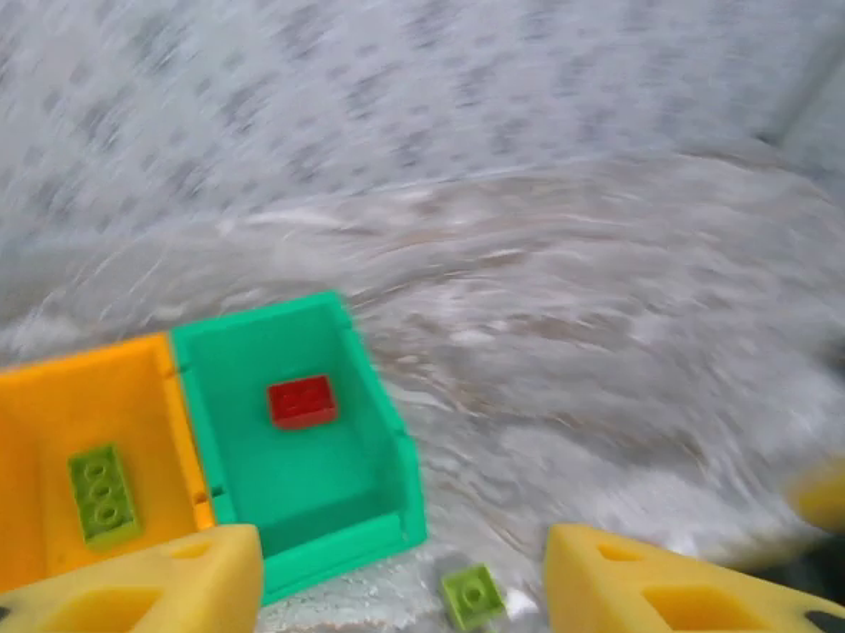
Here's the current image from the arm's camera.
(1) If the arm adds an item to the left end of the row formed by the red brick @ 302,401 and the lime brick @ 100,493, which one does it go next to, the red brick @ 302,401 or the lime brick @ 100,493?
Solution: the lime brick
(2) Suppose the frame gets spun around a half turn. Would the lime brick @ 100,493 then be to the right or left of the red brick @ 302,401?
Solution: right
